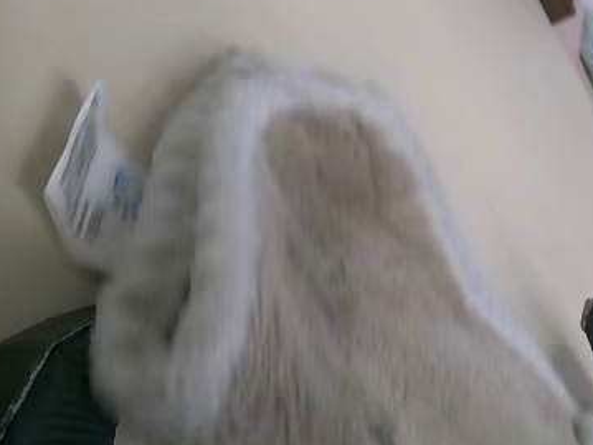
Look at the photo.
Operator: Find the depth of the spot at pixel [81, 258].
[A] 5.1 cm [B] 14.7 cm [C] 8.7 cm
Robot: [C] 8.7 cm
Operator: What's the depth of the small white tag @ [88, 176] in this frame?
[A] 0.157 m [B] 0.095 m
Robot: [B] 0.095 m
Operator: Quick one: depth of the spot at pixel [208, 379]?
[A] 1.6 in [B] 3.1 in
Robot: [B] 3.1 in
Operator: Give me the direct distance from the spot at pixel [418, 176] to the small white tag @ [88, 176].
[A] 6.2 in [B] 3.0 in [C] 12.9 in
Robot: [B] 3.0 in
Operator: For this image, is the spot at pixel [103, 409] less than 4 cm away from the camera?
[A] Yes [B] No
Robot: [B] No
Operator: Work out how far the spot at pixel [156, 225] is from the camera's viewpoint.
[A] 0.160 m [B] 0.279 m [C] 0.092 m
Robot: [C] 0.092 m
